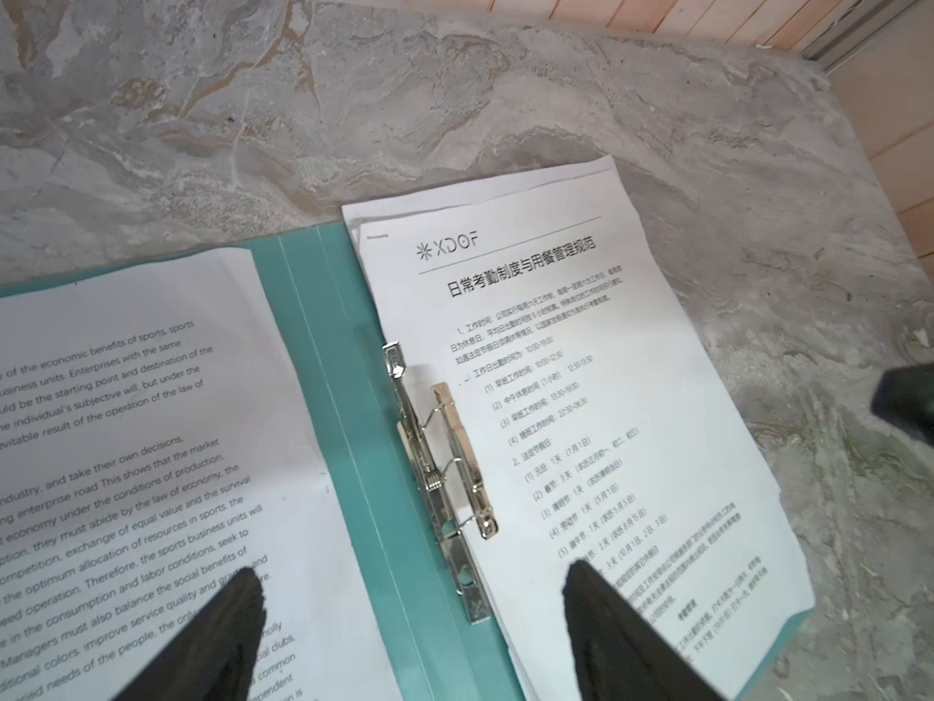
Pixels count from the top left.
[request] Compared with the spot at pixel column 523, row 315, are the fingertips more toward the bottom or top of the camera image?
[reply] Bottom.
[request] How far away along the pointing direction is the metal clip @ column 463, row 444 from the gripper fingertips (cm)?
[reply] Approx. 9.0 centimeters.
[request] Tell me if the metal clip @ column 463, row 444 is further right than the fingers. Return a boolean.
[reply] True
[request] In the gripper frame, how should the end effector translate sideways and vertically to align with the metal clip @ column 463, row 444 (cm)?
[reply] 2.6 centimeters right and 3.1 centimeters down.
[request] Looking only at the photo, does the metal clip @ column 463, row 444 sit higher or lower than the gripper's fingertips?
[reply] Higher.
